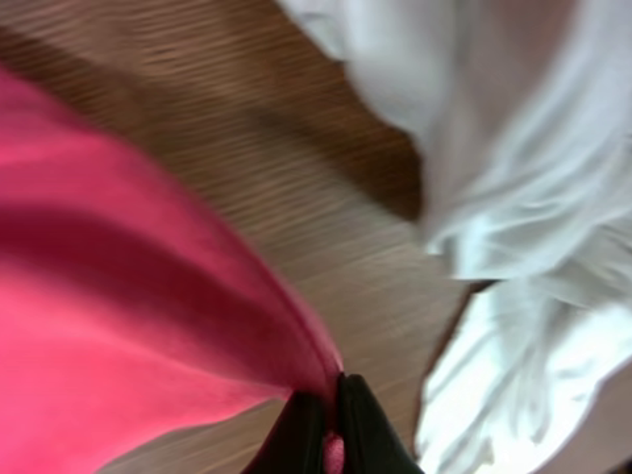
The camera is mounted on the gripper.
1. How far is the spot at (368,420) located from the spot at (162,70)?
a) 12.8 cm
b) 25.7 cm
a) 12.8 cm
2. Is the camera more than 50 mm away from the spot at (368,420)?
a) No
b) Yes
b) Yes
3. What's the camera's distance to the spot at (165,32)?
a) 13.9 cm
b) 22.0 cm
a) 13.9 cm
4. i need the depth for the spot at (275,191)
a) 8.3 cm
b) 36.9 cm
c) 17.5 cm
c) 17.5 cm
